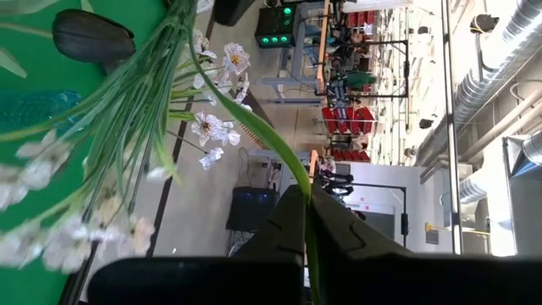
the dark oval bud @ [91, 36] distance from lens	0.17 metres.
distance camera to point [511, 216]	2.22 metres.
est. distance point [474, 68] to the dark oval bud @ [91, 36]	3.95 metres.
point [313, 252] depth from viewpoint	0.08 metres.
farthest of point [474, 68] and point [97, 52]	Point [474, 68].
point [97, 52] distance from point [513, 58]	3.60 metres.
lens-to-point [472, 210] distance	3.11 metres.
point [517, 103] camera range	2.82 metres.
